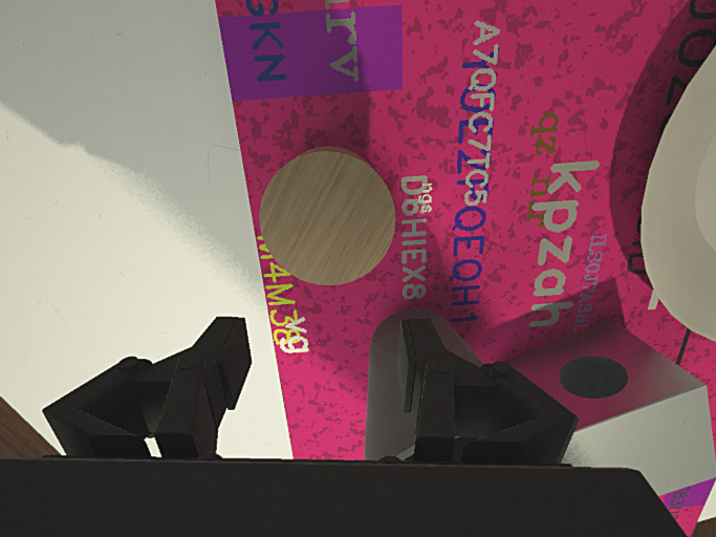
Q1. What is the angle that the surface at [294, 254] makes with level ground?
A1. approx. 0 deg

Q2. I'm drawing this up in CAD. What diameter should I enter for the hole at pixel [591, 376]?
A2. approx. 3 cm

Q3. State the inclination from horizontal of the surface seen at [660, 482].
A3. approx. 0 deg

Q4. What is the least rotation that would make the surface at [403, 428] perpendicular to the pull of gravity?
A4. approx. 84 deg

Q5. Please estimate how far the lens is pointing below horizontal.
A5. approx. 69 deg

